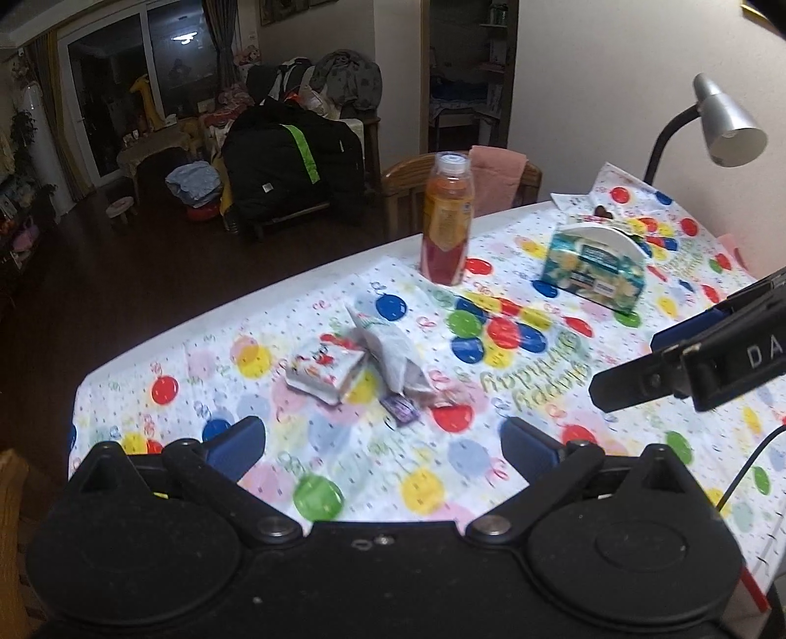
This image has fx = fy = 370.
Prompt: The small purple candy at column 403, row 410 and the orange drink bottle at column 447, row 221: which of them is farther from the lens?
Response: The orange drink bottle.

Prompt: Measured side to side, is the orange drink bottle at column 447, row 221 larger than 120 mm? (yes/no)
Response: No.

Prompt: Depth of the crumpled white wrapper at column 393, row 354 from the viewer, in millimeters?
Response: Approximately 371 mm.

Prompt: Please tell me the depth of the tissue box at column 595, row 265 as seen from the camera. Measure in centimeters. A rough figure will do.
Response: Approximately 46 cm.

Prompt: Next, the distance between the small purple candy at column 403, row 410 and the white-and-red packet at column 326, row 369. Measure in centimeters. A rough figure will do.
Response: Approximately 9 cm.

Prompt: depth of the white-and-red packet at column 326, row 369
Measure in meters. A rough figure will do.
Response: Approximately 0.39 m.

